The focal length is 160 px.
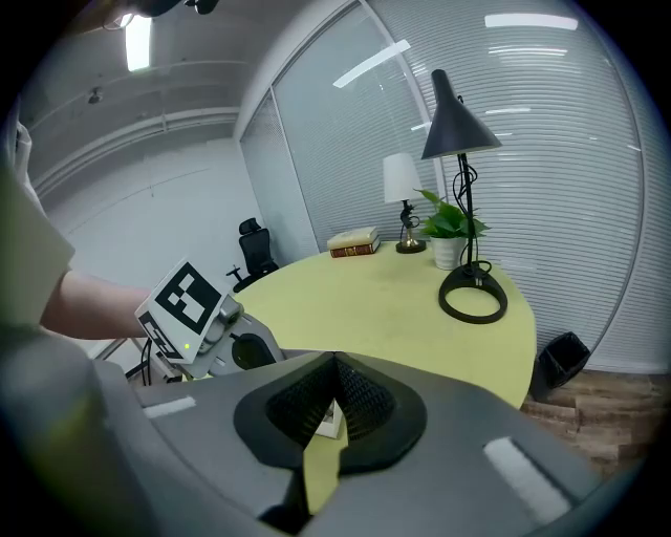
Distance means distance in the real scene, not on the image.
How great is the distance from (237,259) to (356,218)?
1844mm

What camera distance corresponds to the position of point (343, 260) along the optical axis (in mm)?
725

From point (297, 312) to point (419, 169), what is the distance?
851mm

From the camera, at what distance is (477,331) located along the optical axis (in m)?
0.20

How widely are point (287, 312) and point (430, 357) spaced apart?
0.36 metres

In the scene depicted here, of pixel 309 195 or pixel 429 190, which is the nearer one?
pixel 429 190

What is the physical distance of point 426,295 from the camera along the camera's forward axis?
335mm

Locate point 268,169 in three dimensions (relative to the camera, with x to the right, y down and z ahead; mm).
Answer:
(-750, -1128, 1521)

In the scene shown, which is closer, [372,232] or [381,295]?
[381,295]

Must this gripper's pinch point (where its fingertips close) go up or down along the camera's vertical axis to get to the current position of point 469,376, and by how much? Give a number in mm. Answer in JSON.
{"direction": "down", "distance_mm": 87}

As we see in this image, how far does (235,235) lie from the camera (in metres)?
1.99

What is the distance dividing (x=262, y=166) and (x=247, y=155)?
0.47 metres

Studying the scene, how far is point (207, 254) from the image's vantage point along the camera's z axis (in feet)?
5.86

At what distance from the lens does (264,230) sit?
6.417ft

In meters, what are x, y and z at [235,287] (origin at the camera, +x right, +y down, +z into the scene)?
(-1.273, 0.225, 1.803)

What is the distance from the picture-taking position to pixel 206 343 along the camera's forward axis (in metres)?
0.13

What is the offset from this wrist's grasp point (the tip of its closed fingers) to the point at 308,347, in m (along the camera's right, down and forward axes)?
(-0.045, 0.096, 0.177)

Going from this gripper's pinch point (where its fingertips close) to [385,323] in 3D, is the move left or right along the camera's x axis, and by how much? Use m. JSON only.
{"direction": "right", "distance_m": 0.103}

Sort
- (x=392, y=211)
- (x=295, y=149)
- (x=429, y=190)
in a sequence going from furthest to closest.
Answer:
(x=295, y=149), (x=392, y=211), (x=429, y=190)

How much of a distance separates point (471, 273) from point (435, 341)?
0.701 feet

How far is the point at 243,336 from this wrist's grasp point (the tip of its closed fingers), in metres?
0.13

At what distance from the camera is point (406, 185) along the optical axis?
50.5 centimetres

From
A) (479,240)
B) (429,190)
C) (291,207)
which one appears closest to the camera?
(479,240)

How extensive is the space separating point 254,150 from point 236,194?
670mm

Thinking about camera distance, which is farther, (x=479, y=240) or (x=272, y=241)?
(x=272, y=241)

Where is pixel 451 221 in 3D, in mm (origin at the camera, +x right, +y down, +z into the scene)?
(301, -126, 352)

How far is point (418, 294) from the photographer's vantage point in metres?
0.35
